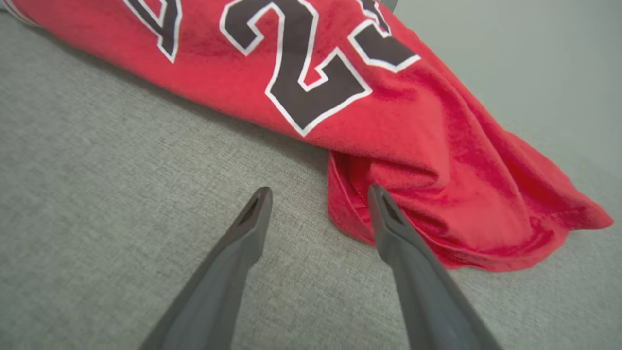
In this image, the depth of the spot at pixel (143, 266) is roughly 0.098 metres.
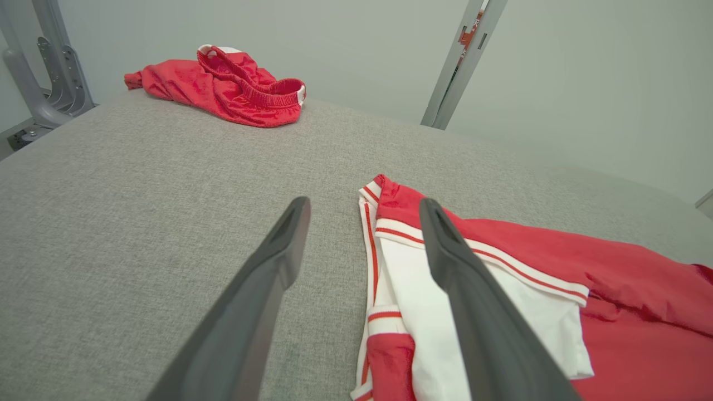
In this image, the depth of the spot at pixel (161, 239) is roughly 0.189 metres.
